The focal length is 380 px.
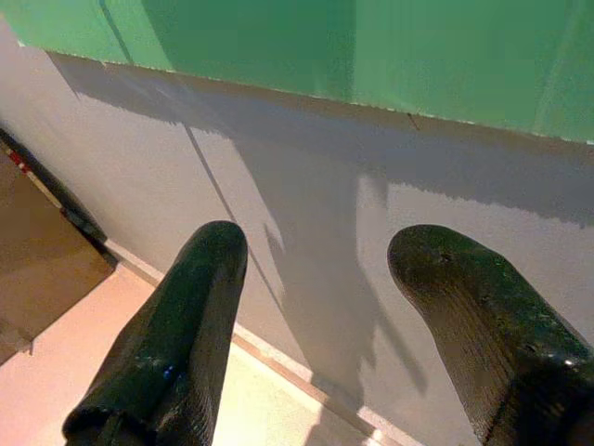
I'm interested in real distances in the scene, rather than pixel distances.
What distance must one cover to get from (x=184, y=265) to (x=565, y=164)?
0.132m

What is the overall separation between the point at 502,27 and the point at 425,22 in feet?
0.076

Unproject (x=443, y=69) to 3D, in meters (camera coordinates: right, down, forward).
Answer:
(0.049, -0.051, 0.126)

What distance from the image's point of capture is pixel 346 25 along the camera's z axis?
13.7cm

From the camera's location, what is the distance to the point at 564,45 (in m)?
0.101

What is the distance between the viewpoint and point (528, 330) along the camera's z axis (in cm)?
5.9

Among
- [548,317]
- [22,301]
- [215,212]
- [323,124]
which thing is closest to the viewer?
[548,317]

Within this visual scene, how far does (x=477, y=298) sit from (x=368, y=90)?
0.106m

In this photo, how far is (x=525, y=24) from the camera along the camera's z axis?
0.103 m

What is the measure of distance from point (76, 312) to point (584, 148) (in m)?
1.061

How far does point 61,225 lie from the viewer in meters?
0.880

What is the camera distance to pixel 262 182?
285 millimetres

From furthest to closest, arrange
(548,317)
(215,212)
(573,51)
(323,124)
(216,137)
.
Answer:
1. (215,212)
2. (216,137)
3. (323,124)
4. (573,51)
5. (548,317)

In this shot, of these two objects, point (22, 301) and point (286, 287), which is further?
point (22, 301)

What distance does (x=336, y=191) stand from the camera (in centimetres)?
23.3

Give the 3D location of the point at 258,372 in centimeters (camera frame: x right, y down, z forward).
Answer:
(-8.1, 32.0, 78.8)

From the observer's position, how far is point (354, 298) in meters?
0.332

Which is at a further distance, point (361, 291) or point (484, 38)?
point (361, 291)

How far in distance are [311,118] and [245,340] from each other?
0.662m

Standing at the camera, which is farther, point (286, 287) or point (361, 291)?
point (286, 287)

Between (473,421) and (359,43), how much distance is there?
12.5cm

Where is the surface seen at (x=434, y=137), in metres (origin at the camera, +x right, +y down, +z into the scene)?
(0.058, -0.034, 0.157)

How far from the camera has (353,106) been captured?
6.77 inches
